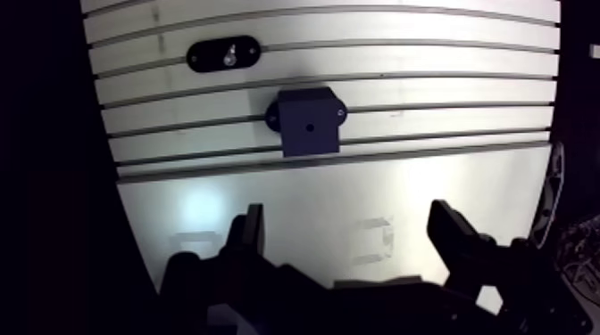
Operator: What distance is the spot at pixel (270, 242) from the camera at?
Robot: ~58.2 centimeters.
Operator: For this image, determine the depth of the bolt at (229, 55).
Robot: ~44.5 centimeters.
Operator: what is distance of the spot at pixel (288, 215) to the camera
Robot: ~55.9 centimeters.
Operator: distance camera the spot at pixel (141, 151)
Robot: ~51.3 centimeters.
